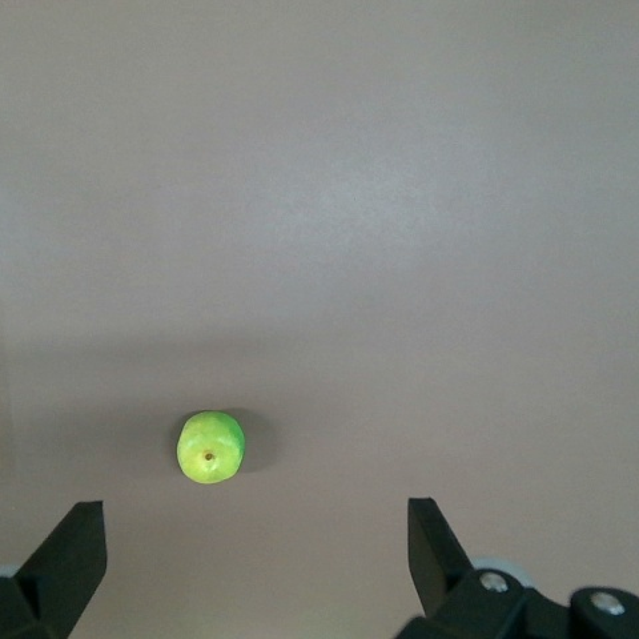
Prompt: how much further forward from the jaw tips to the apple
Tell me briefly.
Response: 15.8 in along the approach axis.

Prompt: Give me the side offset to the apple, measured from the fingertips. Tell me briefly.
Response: Roughly 2.9 in to the left.

